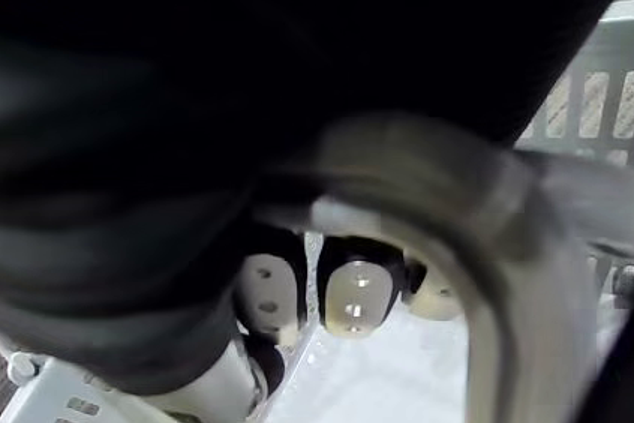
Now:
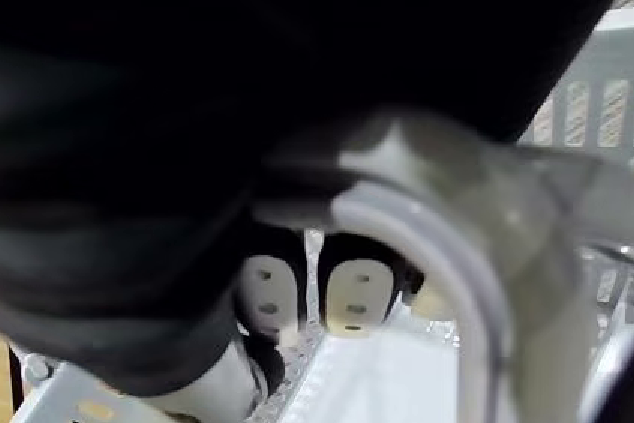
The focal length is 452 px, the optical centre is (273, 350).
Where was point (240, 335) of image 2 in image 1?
on the gripper
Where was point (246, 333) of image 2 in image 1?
on the gripper
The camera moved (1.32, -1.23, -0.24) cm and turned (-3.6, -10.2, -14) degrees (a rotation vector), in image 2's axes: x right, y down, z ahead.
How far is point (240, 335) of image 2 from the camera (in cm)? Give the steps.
In image 1: it moves with the camera, so can't triangulate
Depth ≈ 9.6 cm
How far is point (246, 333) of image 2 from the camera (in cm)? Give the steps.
In image 1: it moves with the camera, so can't triangulate
Depth ≈ 10.2 cm
